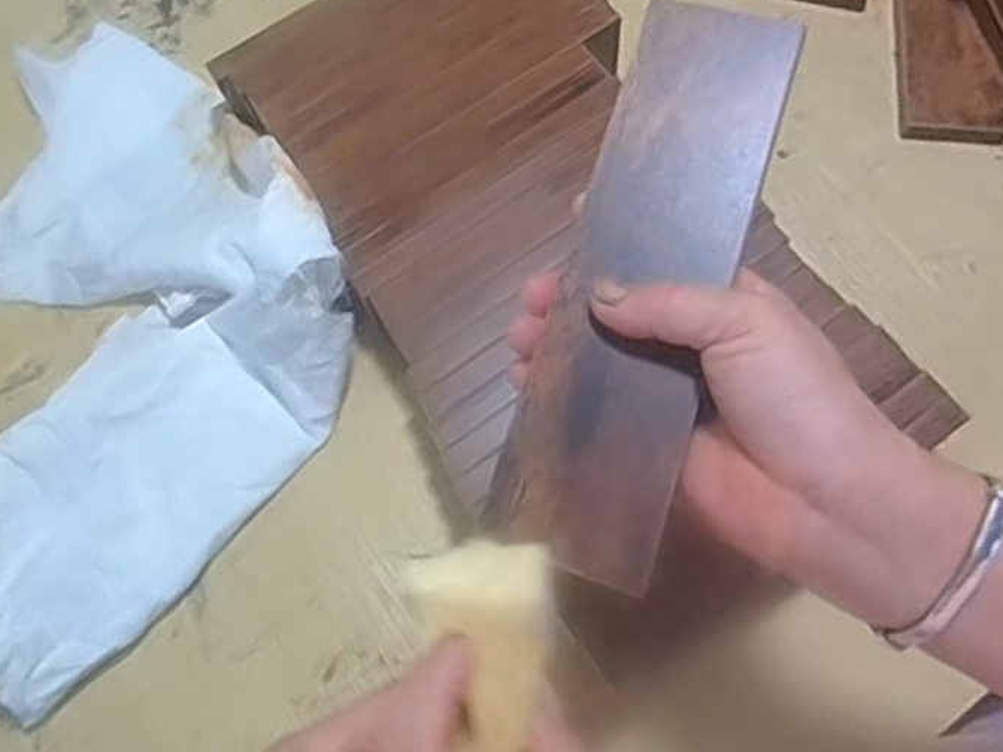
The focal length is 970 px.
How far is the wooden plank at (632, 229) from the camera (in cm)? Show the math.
Edges: (721, 10), (561, 570)
True span ≈ 21.0 cm
Span in pixels = √((721 − 561)² + (570 − 10)²) = 582 px
Distance = focal length × true span / span in pixels = 970 × 21.0 / 582 = 35.0 cm
